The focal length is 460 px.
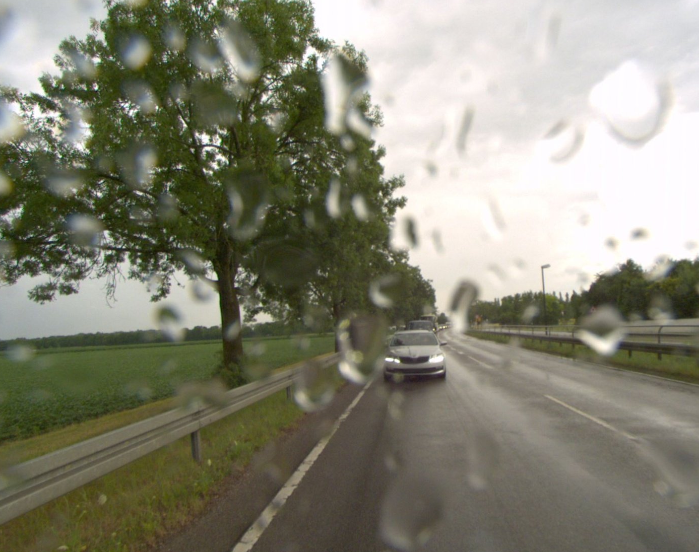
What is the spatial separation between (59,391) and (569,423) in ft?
96.1

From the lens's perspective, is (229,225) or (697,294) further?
(697,294)

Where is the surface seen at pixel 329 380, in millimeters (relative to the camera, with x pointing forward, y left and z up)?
(13167, 458, -3038)

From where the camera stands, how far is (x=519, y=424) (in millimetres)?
6806

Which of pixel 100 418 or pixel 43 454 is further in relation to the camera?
pixel 100 418

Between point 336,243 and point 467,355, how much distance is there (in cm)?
941

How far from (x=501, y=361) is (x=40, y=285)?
16284 mm

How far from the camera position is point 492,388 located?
10868 mm

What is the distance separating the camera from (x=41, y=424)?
51.4ft

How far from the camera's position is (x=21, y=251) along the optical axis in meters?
13.0

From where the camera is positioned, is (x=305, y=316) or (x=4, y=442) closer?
(x=4, y=442)

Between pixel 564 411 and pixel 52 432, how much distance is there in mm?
14742

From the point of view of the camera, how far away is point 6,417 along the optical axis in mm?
17387

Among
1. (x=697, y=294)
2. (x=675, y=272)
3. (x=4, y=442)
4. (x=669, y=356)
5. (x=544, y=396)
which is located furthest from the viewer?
(x=675, y=272)

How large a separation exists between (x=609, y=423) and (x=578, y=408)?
1420mm

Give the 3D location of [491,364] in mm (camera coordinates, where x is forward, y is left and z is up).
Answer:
(17406, -5753, -3502)

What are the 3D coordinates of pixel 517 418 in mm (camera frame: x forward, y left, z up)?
(7368, -2932, -2440)

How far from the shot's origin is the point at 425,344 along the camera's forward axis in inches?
576

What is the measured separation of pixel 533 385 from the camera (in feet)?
37.0

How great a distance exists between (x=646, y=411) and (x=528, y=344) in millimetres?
20700

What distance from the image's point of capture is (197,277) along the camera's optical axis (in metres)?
13.8

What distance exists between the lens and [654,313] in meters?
32.1

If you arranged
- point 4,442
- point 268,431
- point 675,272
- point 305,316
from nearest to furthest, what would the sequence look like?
point 268,431, point 4,442, point 305,316, point 675,272
